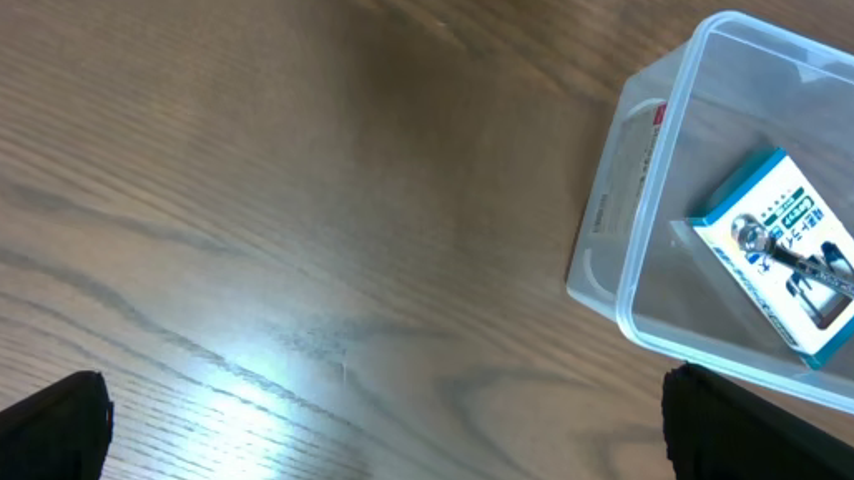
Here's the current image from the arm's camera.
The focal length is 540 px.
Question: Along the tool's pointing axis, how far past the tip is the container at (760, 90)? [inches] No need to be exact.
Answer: 11

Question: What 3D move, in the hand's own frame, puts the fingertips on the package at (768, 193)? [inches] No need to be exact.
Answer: right 9; down 3; forward 10

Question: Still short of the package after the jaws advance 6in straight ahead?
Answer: Yes

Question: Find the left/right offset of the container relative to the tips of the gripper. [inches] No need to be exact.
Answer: right 9

